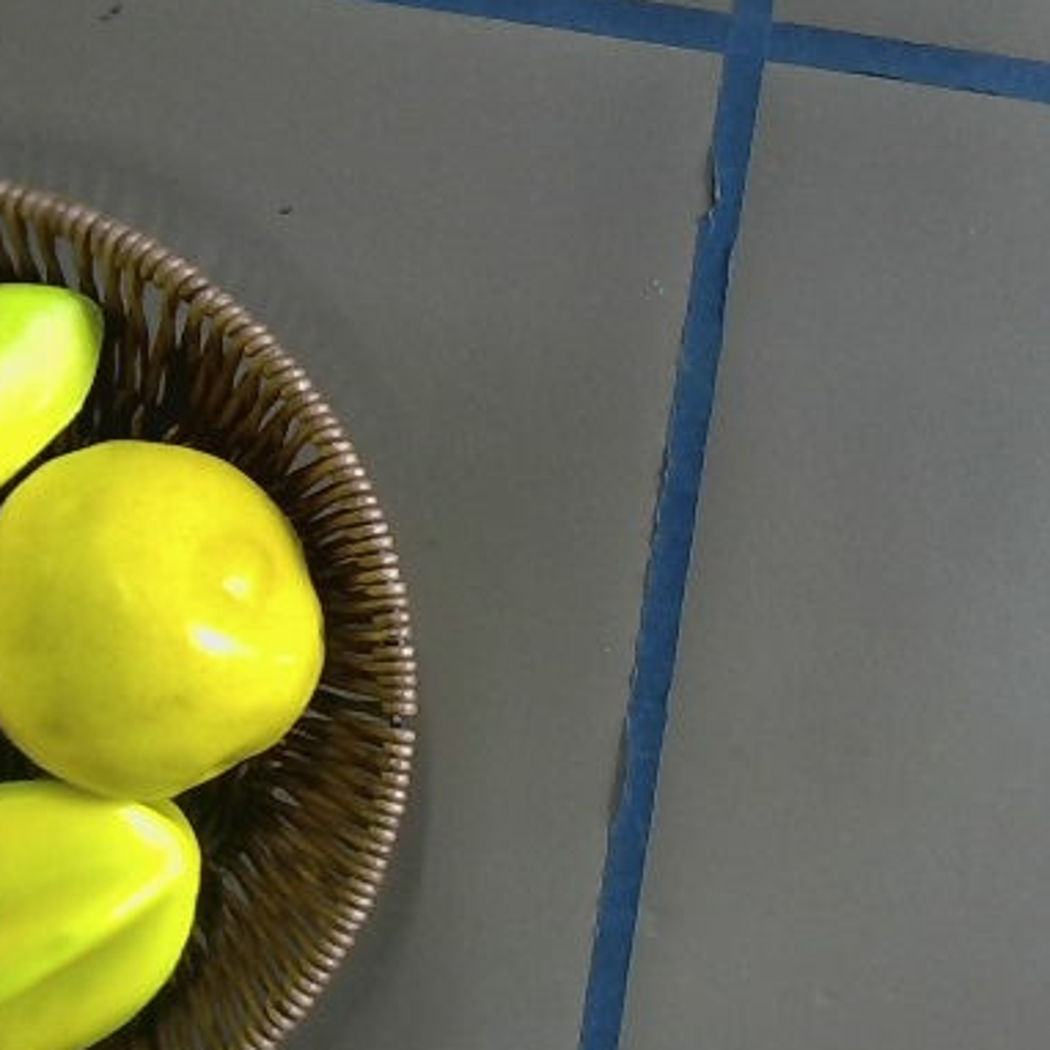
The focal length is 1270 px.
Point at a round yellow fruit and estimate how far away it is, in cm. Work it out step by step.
Position in the image: (147, 647)
Opposite edges: (83, 448), (195, 785)
Size in pixels = sqrt((195 - 83)**2 + (785 - 448)**2) = 355 px
Physical size ~ 7.4 cm
Distance from the camera = focal length * physical size / size in pixels = 1270 * 7.4 / 355 = 26.5 cm
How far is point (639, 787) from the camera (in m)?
0.333
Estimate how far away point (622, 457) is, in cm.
32.8
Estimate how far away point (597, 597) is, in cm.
32.9
